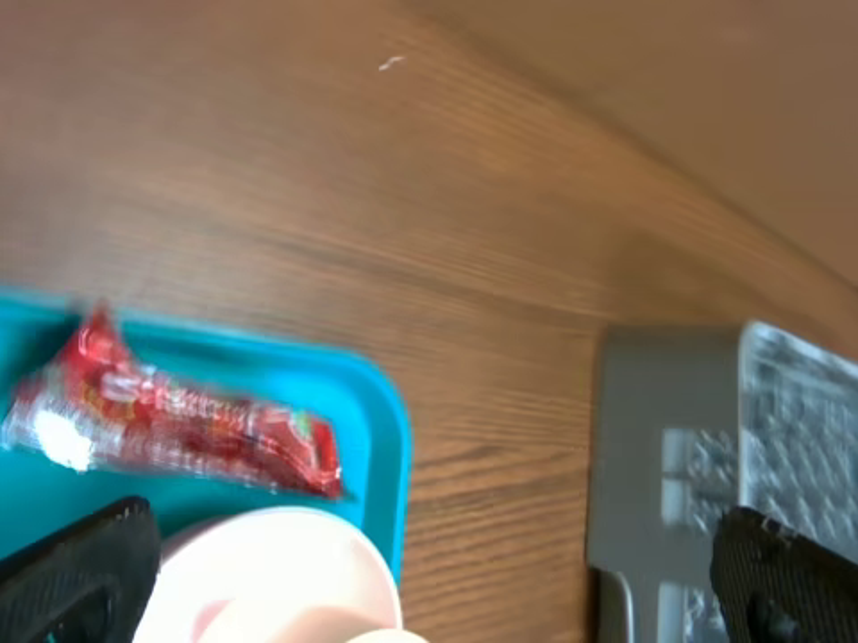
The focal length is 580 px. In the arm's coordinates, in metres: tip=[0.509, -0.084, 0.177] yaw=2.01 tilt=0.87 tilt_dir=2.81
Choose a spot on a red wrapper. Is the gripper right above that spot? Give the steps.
Red wrapper: at (104, 411)
Spot straight below the gripper: (164, 452)
Error right in the picture ≈ -0.022 m
Error up in the picture ≈ 0.016 m
Picture right, in the arm's axes = (cos(yaw), sin(yaw)) = (cos(2.01), sin(2.01)) = (-0.425, 0.905)
Picture up, in the arm's axes = (-sin(yaw), cos(yaw)) = (-0.905, -0.425)
Move = error right × picture right + error up × picture up = -0.022 × (-0.425, 0.905) + 0.016 × (-0.905, -0.425) = (-0.005, -0.027) m
Target = tip + move = (0.509, -0.084) + (-0.005, -0.027) = (0.504, -0.111) m
Length of the move = √((-0.005)² + (-0.027)²) = 0.027 m
Lined up (within 0.02 m)? 0.027 ≥ 0.02, so no
